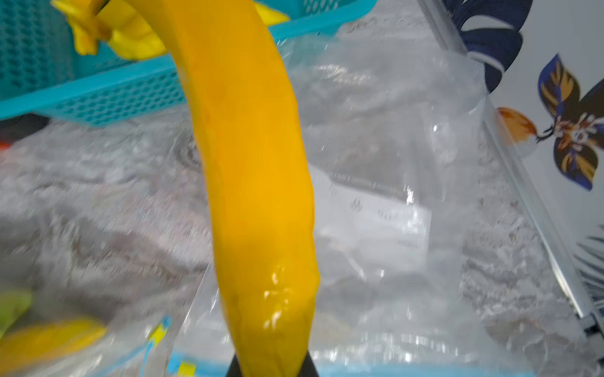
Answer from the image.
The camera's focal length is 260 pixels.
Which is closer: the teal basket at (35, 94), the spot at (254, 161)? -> The spot at (254, 161), by the look of it.
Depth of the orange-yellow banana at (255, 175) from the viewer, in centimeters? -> Roughly 6.5 cm.
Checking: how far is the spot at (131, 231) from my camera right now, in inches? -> Its depth is about 10.4 in.
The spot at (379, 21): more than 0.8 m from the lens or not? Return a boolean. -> false
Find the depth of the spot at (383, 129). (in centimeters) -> About 32.6 cm from the camera.
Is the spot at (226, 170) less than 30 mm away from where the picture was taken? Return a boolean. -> false
